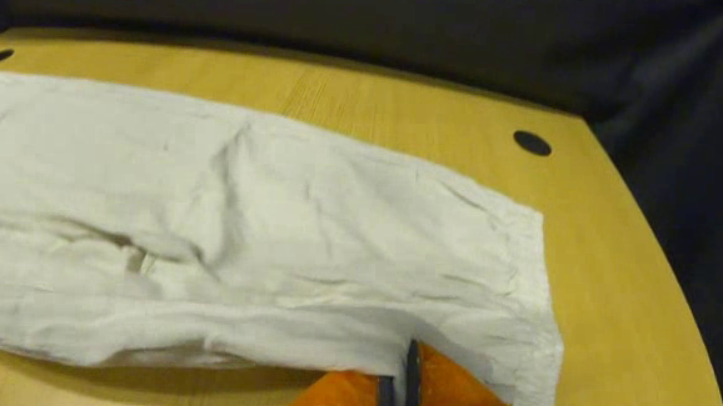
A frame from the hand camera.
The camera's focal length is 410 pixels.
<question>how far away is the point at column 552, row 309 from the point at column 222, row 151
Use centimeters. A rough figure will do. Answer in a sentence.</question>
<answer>The Euclidean distance from the point at column 222, row 151 to the point at column 552, row 309 measures 31 cm.</answer>
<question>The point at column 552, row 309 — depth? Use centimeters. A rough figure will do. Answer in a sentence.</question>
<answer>In camera coordinates, the point at column 552, row 309 has a depth of 26 cm.</answer>
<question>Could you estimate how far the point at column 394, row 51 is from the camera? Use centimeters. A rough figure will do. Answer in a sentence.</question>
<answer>From where the picture was taken, the point at column 394, row 51 is about 48 cm away.</answer>
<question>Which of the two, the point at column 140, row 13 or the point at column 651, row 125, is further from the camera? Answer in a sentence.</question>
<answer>In terms of distance to the camera, between the point at column 140, row 13 and the point at column 651, row 125 the larger belongs to the point at column 651, row 125.</answer>
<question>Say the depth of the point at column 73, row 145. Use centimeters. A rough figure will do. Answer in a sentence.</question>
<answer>The range from the camera to the point at column 73, row 145 is 30 cm.</answer>
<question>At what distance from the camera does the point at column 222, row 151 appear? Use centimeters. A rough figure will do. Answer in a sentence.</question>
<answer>Looking through the camera, the point at column 222, row 151 is about 34 cm away.</answer>
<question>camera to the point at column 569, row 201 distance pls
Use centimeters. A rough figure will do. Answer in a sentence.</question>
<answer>The point at column 569, row 201 sits 39 cm from the camera.</answer>
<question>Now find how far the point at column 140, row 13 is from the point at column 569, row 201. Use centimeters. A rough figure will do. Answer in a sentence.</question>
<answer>Between the point at column 569, row 201 and the point at column 140, row 13, the distance is 60 cm.</answer>
